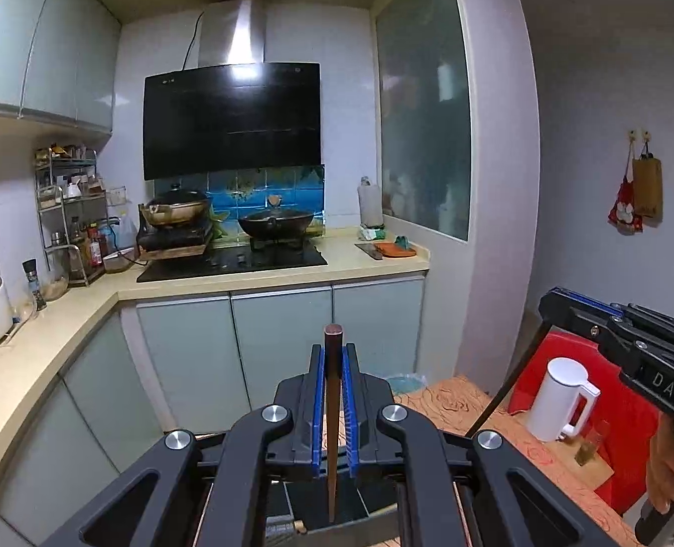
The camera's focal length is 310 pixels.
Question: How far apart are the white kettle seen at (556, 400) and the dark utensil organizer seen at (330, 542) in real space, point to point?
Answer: 71.0 centimeters

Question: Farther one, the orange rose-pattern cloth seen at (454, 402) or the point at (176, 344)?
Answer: The point at (176, 344)

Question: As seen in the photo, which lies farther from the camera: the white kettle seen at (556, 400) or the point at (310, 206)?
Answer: The point at (310, 206)

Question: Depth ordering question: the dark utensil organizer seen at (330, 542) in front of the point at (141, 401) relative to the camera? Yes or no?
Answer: Yes

